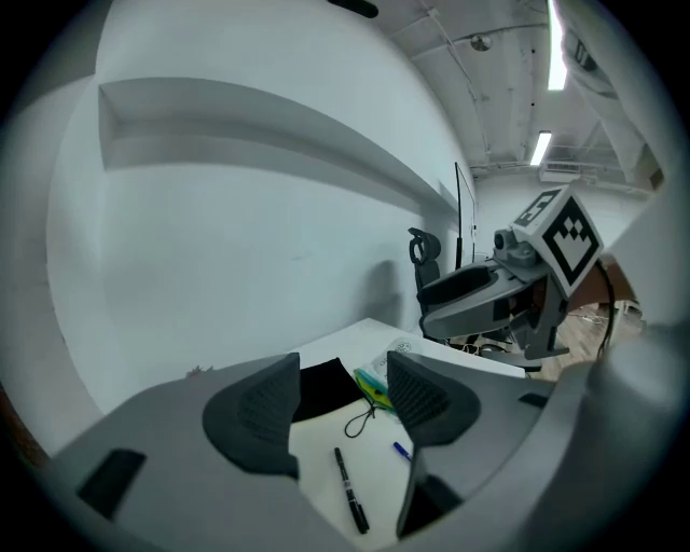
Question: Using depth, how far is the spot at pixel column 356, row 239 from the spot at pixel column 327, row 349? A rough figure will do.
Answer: 47 centimetres

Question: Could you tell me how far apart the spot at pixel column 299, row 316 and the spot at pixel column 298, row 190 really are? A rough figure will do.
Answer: 44 centimetres

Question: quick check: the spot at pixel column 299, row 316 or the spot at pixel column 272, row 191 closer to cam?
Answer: the spot at pixel column 272, row 191

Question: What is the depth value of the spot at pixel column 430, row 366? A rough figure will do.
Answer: 7 centimetres

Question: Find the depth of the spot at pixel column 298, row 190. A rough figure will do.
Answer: 50 centimetres

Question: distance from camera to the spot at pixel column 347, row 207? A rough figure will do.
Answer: 66 centimetres

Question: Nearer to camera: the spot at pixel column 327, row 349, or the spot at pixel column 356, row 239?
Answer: the spot at pixel column 327, row 349

